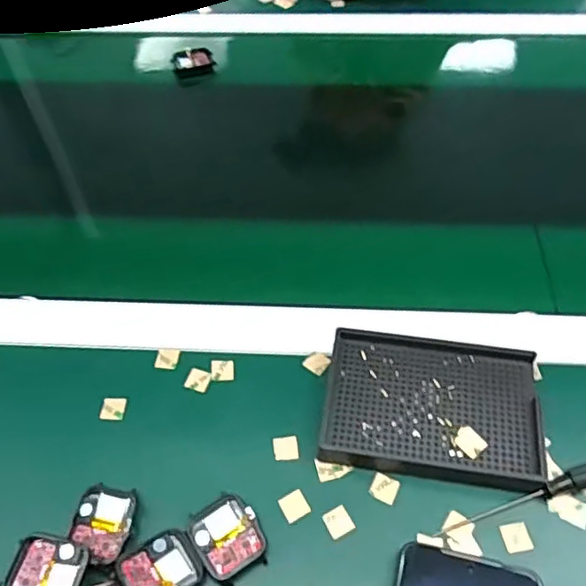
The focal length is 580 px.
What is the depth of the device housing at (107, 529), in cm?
34.9
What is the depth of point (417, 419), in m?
0.376
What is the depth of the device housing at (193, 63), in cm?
66.6
